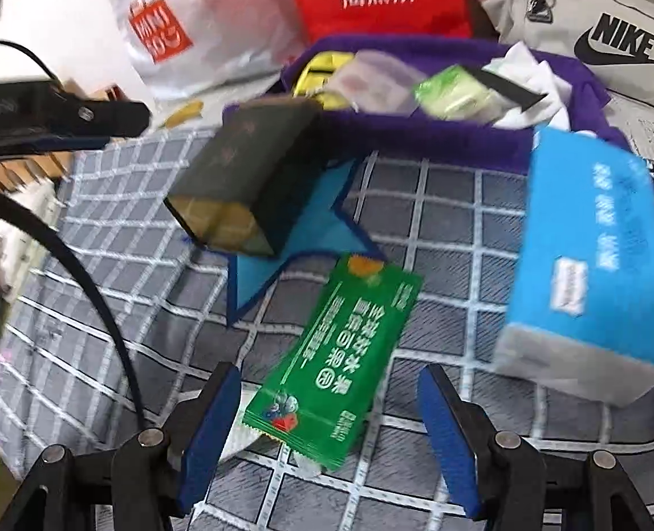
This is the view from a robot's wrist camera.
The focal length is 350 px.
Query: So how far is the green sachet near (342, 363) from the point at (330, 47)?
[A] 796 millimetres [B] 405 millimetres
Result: [B]
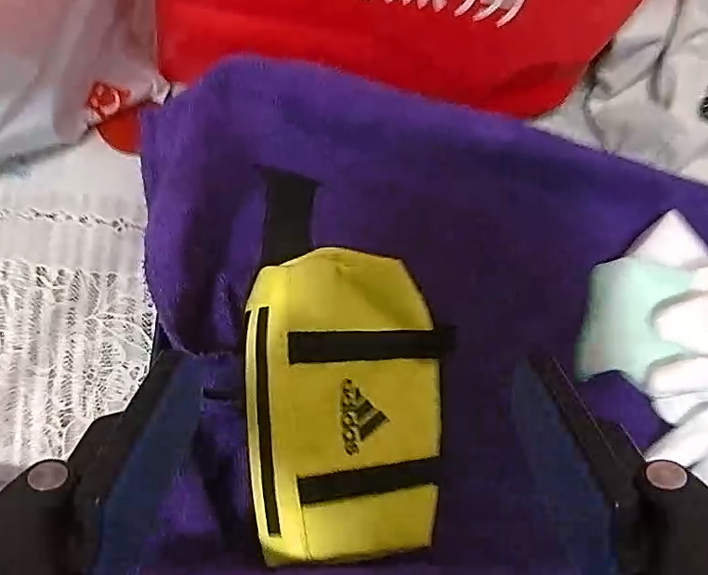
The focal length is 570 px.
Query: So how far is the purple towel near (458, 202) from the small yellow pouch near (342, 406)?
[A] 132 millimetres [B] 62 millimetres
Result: [A]
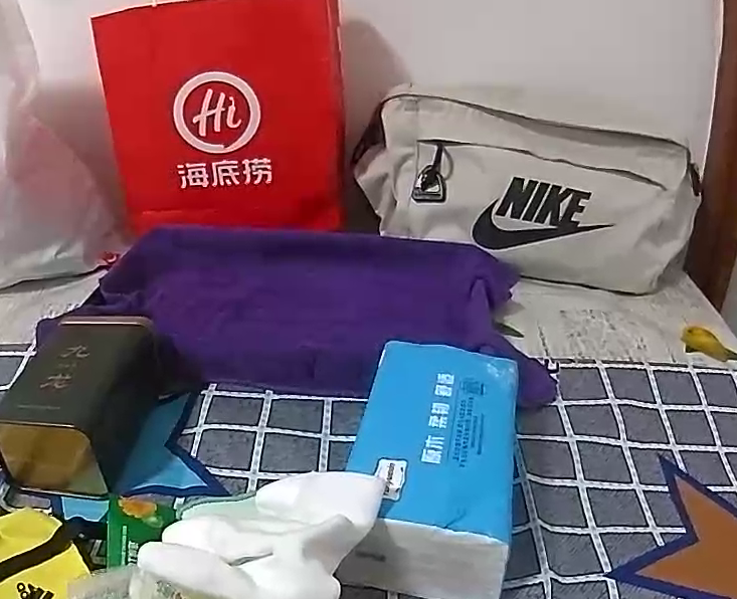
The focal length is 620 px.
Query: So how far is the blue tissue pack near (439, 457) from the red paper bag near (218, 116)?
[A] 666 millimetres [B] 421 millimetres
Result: [B]
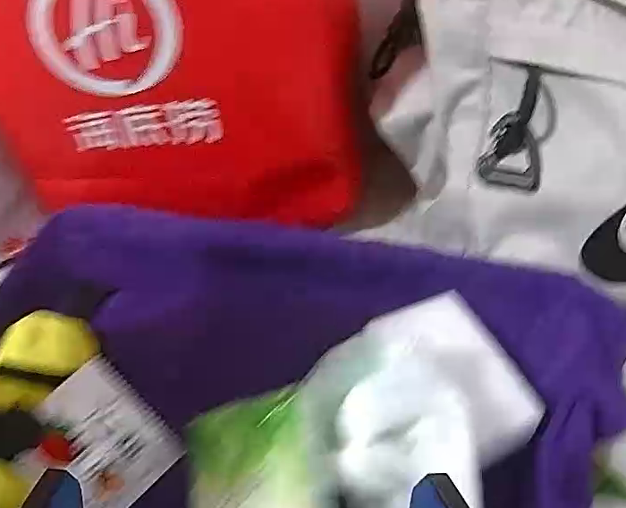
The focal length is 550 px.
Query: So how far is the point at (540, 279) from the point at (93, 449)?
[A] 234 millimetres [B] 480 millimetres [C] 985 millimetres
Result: [A]
